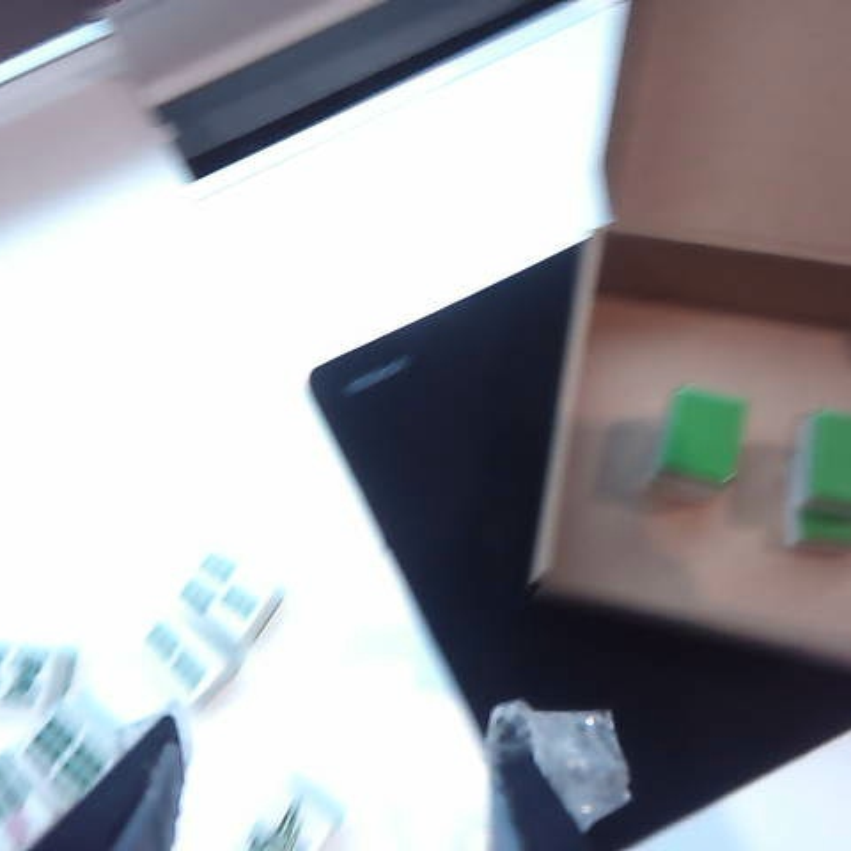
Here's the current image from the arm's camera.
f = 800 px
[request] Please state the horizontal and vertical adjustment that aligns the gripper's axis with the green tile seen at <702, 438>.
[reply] 0.141 m to the right and 0.106 m down
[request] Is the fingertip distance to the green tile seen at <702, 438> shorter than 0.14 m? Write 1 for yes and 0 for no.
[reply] 0
